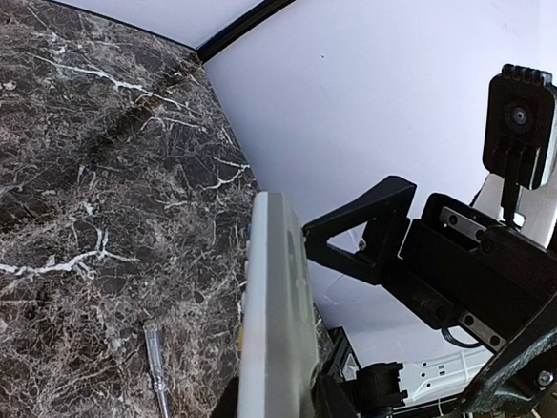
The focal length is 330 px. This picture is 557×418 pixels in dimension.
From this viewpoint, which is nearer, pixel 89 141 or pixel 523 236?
pixel 523 236

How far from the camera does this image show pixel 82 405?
0.202 metres

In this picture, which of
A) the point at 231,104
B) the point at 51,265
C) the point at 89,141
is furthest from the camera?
the point at 231,104

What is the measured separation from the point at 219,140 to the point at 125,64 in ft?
0.737

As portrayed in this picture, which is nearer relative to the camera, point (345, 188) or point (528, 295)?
point (528, 295)

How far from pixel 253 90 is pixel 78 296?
23.13 inches

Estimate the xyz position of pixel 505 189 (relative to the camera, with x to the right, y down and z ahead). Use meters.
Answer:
(0.114, -0.010, 0.137)

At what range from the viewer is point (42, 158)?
10.39 inches

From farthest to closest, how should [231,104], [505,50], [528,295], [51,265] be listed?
[231,104]
[505,50]
[51,265]
[528,295]

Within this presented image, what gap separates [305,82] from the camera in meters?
0.661

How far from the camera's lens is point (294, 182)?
2.305 ft

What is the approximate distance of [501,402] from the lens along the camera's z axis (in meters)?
0.085

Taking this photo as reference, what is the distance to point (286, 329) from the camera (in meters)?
0.084

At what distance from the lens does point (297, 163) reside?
69.3 centimetres

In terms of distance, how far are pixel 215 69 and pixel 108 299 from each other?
2.056ft

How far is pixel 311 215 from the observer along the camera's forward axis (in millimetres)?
699

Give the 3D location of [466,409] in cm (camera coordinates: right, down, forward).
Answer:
(5.5, 5.8, 7.2)

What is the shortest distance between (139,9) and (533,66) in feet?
2.506

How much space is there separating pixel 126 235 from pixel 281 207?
0.258m

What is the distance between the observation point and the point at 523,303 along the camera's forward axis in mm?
123

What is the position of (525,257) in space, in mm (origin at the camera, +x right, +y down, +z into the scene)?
(115, 22, 121)

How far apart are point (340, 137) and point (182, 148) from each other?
324 mm
